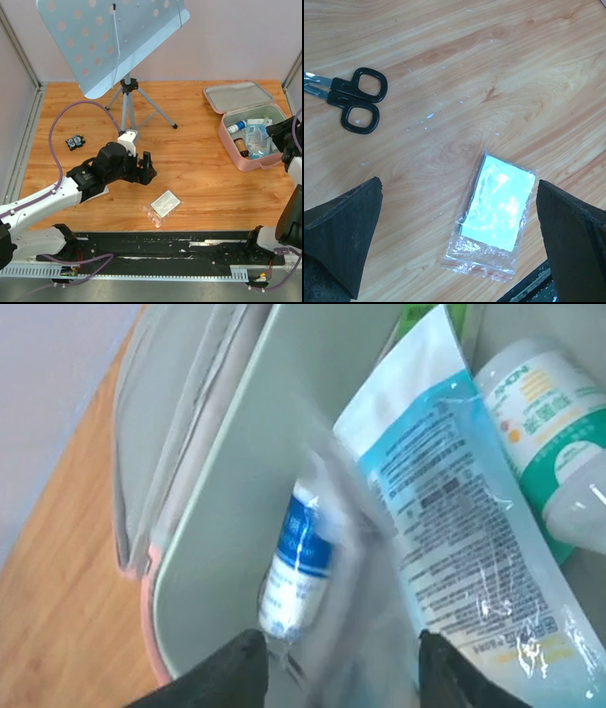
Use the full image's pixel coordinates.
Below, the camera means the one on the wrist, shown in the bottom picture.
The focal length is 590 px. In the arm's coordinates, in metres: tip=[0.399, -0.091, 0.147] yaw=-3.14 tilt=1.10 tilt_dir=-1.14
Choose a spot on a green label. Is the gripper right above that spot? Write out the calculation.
Green label: at (576, 454)
Going straight down, the gripper lands at: (501, 633)
Gap right in the picture ≈ 0.033 m
Gap up in the picture ≈ 0.059 m
Picture right, in the arm's axes = (cos(yaw), sin(yaw)) = (cos(-3.14), sin(-3.14)) = (-1.000, -0.002)
Picture up, in the arm's axes = (-sin(yaw), cos(yaw)) = (0.002, -1.000)
Move = gap right × picture right + gap up × picture up = 0.033 × (-1.000, -0.002) + 0.059 × (0.002, -1.000) = (-0.033, -0.059) m
Target = tip + move = (0.399, -0.091) + (-0.033, -0.059) = (0.366, -0.150) m
Length of the move = √((-0.033)² + (-0.059)²) = 0.068 m
Lined up (within 0.02 m)? 0.068 ≥ 0.02, so no
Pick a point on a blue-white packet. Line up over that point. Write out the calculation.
Blue-white packet: at (474, 550)
Going straight down, the gripper lands at: (501, 633)
Gap right in the picture ≈ -0.008 m
Gap up in the picture ≈ 0.031 m
Picture right, in the arm's axes = (cos(yaw), sin(yaw)) = (cos(-3.14), sin(-3.14)) = (-1.000, -0.002)
Picture up, in the arm's axes = (-sin(yaw), cos(yaw)) = (0.002, -1.000)
Move = gap right × picture right + gap up × picture up = -0.008 × (-1.000, -0.002) + 0.031 × (0.002, -1.000) = (0.008, -0.031) m
Target = tip + move = (0.399, -0.091) + (0.008, -0.031) = (0.407, -0.122) m
Length of the move = √(0.008² + (-0.031)²) = 0.032 m
Lined up already (within 0.02 m)? 0.032 ≥ 0.02, so no
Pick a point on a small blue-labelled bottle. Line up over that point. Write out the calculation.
Small blue-labelled bottle: at (294, 557)
Going straight down, the gripper lands at: (501, 633)
Gap right in the picture ≈ -0.110 m
Gap up in the picture ≈ 0.035 m
Picture right, in the arm's axes = (cos(yaw), sin(yaw)) = (cos(-3.14), sin(-3.14)) = (-1.000, -0.002)
Picture up, in the arm's axes = (-sin(yaw), cos(yaw)) = (0.002, -1.000)
Move = gap right × picture right + gap up × picture up = -0.110 × (-1.000, -0.002) + 0.035 × (0.002, -1.000) = (0.110, -0.035) m
Target = tip + move = (0.399, -0.091) + (0.110, -0.035) = (0.509, -0.126) m
Length of the move = √(0.110² + (-0.035)²) = 0.115 m
Lined up already (within 0.02 m)? 0.115 ≥ 0.02, so no
